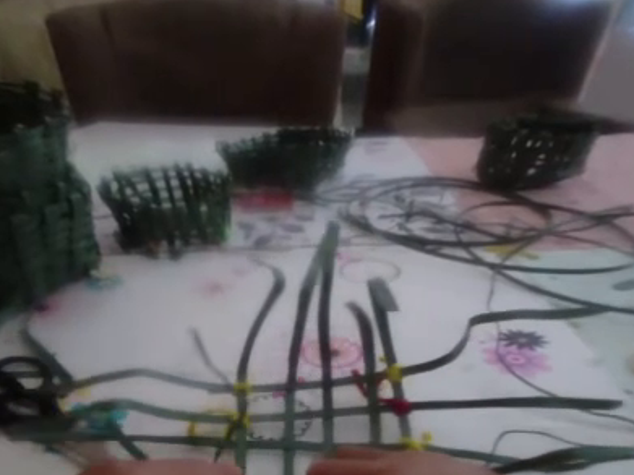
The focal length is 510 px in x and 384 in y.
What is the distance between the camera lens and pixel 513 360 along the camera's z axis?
0.401 meters

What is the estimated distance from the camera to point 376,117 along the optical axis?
178.1 centimetres

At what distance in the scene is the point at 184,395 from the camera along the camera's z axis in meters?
0.330

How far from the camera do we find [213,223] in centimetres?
64.9

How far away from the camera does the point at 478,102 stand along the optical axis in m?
1.803

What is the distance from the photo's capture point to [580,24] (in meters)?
1.777

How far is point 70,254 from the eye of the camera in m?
0.503

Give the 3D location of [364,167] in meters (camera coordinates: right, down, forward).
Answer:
(0.077, -0.142, 0.939)

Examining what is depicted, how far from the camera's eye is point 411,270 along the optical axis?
0.559 meters

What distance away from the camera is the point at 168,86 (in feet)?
4.877

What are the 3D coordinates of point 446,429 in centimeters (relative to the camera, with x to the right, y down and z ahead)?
(8.9, 16.8, 31.1)

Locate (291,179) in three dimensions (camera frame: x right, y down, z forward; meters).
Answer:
(-0.040, -0.105, 0.831)
